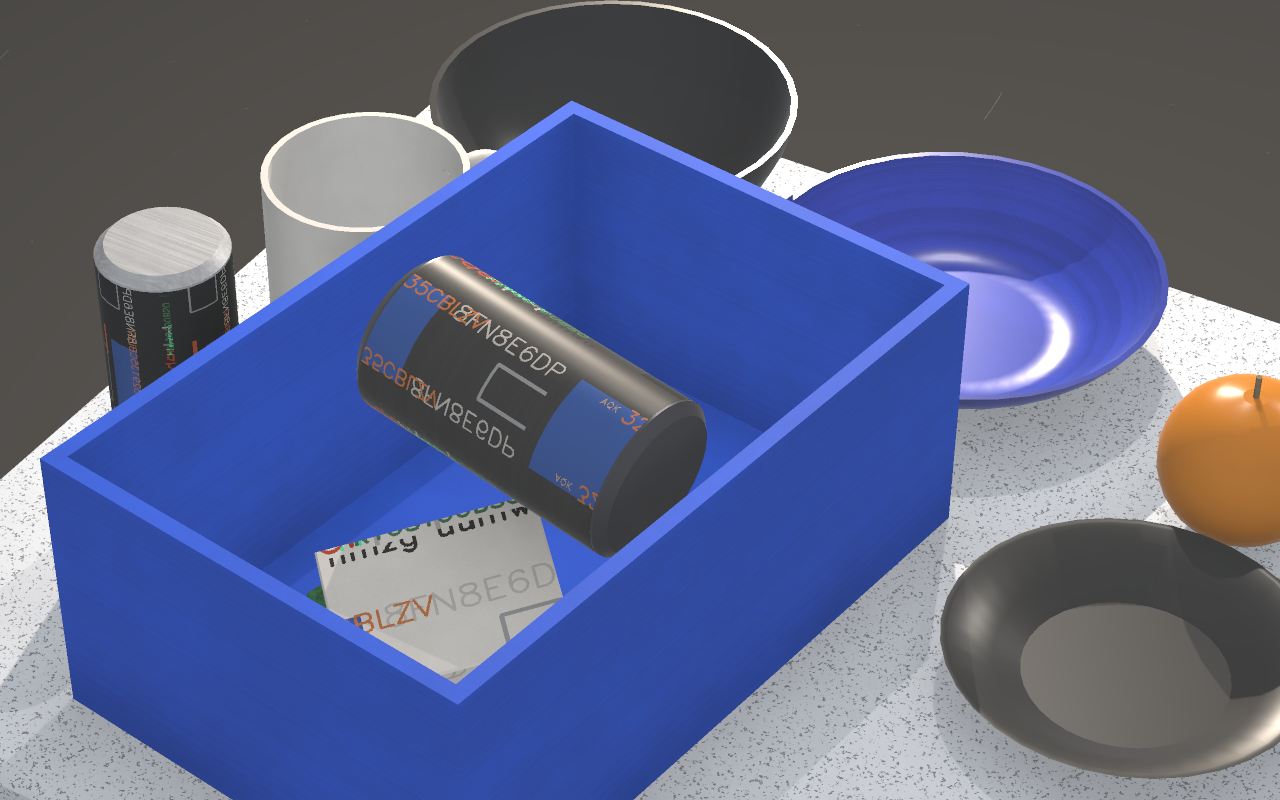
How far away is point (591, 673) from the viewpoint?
1.14m

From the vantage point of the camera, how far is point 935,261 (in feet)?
4.81

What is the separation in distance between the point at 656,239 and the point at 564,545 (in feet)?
0.45

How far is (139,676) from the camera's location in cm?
120.6

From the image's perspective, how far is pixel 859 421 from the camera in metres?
1.23

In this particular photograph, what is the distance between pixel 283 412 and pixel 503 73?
12.11 inches

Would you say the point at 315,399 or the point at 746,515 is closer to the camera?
the point at 746,515

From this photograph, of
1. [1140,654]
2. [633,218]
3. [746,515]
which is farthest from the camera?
[633,218]

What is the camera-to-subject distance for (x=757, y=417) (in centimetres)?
137.0

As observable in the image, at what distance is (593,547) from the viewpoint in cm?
118.2

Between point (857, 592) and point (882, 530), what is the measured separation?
0.089 ft

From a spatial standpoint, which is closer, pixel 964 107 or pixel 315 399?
pixel 315 399

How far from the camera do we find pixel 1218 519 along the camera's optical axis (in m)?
1.29

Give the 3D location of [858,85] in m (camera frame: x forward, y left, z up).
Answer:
(2.859, -0.192, 0.276)

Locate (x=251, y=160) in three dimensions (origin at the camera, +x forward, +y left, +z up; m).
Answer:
(2.761, 0.329, 0.203)

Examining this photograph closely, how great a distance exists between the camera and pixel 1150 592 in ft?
4.24

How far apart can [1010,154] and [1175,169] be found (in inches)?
5.50

